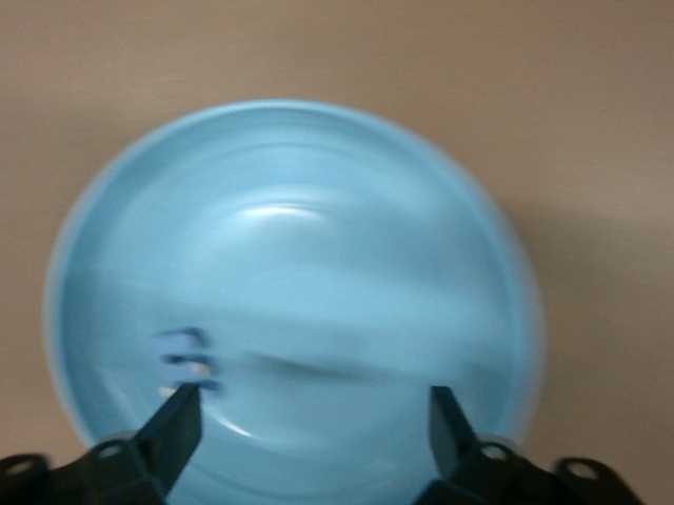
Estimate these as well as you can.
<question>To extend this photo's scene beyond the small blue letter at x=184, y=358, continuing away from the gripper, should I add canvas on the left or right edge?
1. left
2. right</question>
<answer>1</answer>
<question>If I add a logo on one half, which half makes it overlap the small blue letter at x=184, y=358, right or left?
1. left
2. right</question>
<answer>1</answer>
